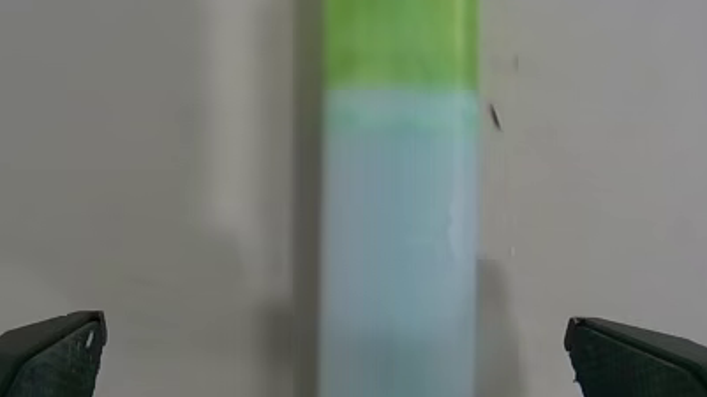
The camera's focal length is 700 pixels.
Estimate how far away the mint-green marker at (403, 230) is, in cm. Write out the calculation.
Physical span ≈ 2.5 cm
Opposite edges: (321, 229), (476, 232)
Span in the image = √((476 − 321)² + (232 − 229)²) = 155 px
Depth = focal length × physical span ÷ span in the image = 700 × 2.5 ÷ 155 = 11.3 cm
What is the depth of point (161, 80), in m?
0.132
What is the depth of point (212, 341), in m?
0.131
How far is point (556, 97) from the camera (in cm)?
12.4
